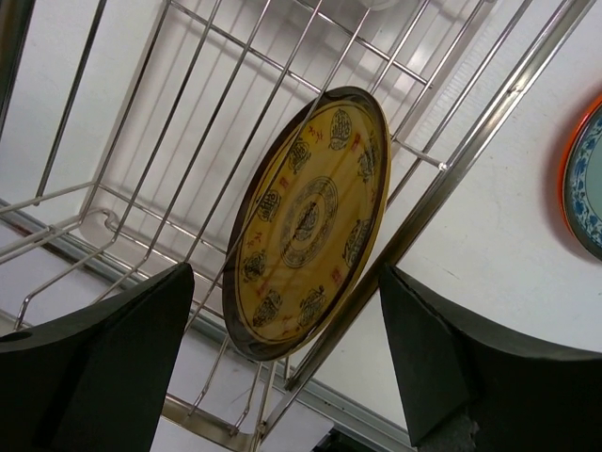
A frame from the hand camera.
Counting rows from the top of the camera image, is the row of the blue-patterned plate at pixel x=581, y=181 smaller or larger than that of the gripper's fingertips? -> The row number is smaller for the blue-patterned plate at pixel x=581, y=181.
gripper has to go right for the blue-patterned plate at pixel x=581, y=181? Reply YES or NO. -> YES.
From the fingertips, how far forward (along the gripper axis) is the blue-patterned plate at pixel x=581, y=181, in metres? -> Roughly 0.114 metres ahead of the tips.
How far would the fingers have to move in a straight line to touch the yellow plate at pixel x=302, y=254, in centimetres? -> roughly 5.7 centimetres
